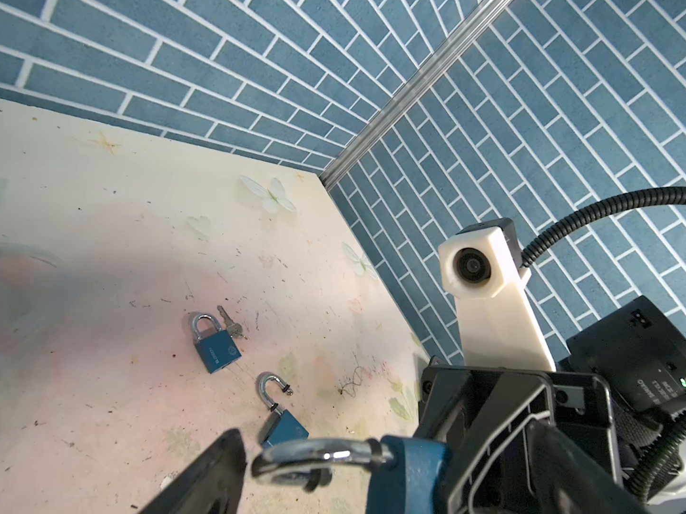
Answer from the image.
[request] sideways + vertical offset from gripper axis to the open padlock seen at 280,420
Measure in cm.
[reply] 11.5 to the left, then 22.7 down
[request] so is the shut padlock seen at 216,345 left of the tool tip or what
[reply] yes
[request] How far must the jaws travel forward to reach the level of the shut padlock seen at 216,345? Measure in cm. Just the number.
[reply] 21.2
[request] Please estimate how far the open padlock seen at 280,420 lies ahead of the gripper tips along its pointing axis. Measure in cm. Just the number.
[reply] 18.3
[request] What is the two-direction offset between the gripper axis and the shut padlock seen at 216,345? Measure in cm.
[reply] 18.2 to the left, then 15.1 down
